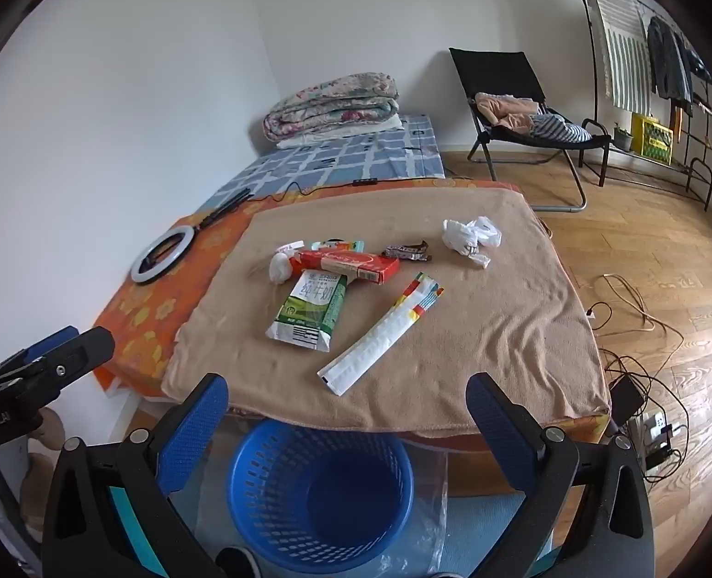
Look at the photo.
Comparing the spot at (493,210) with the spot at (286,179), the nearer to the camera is the spot at (493,210).
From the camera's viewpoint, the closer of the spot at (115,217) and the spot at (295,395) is the spot at (295,395).
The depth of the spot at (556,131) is 28.9 in.
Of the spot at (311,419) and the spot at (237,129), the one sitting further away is the spot at (237,129).
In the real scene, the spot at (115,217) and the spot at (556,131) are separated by 62.1 in, point to point.
